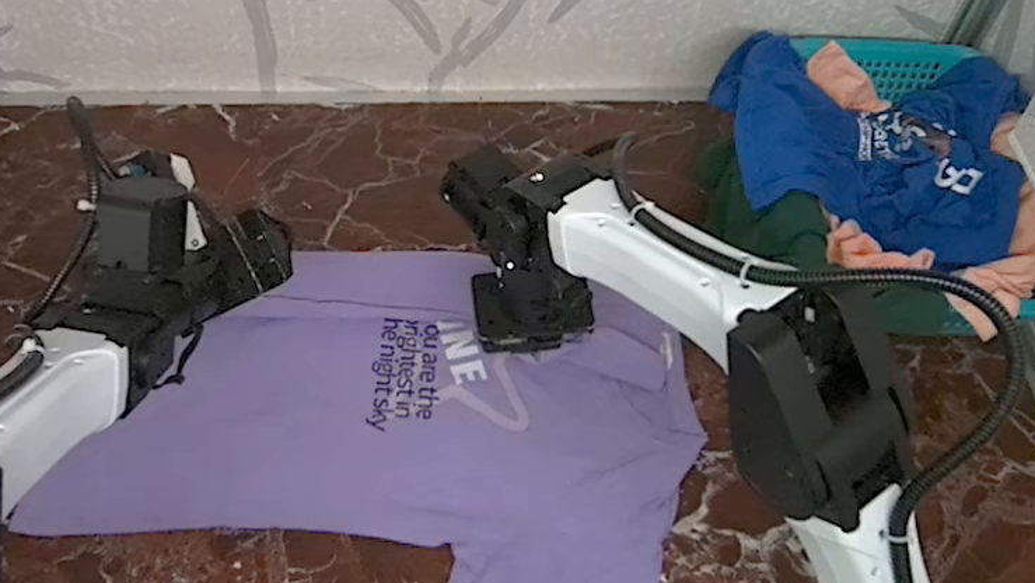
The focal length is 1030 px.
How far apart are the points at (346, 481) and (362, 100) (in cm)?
50.4
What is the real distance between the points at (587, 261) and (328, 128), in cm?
55.8
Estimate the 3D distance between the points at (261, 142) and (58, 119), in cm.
25.4
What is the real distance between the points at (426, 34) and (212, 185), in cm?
30.9
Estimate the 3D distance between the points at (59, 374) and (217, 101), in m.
0.691
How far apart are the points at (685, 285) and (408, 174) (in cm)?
56.7
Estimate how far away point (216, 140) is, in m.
1.212
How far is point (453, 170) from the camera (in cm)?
84.7
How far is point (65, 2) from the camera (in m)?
1.176
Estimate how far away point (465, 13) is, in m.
1.199
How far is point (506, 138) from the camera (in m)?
1.210
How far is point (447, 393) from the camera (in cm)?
98.9
